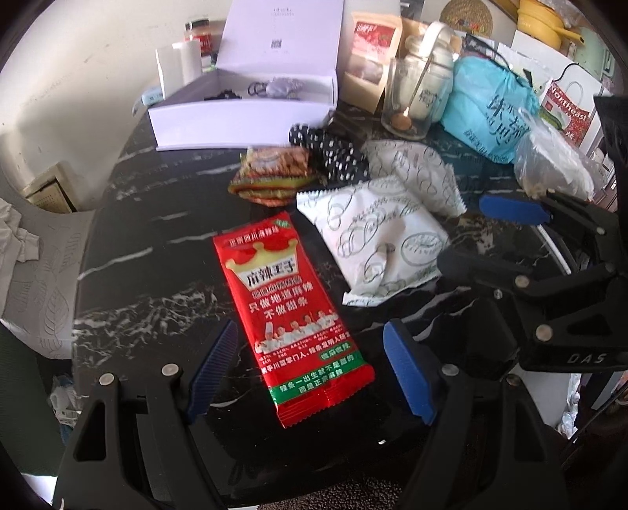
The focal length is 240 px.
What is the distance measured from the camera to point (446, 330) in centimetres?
14.9

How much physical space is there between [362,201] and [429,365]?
0.11m

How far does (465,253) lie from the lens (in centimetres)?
10.2

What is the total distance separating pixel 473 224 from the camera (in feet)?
0.71

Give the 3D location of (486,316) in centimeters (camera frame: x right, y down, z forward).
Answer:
(14.6, 5.2, 15.6)

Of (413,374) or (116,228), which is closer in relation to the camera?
(413,374)

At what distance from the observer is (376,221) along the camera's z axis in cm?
14.0

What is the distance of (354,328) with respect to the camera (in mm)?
148

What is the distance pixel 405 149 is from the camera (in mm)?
196

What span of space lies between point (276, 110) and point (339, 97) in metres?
0.23

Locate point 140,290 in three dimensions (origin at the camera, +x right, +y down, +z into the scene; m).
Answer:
(-0.128, 0.027, 0.147)

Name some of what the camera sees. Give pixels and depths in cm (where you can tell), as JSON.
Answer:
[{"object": "brown snack packet", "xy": [275, 173], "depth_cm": 16.3}, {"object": "red snack packet", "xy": [291, 310], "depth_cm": 14.0}, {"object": "clear bag", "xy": [550, 165]}, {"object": "black dotted scrunchie", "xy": [334, 151], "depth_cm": 18.4}, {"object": "open lilac box", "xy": [243, 98]}, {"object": "black marble table", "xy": [157, 251], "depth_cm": 16.7}]

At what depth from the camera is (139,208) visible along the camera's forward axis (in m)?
0.19

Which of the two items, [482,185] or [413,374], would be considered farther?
[482,185]

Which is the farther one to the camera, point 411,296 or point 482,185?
point 482,185

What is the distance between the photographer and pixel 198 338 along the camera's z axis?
134 mm

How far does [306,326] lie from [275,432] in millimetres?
67

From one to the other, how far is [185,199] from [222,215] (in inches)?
1.93
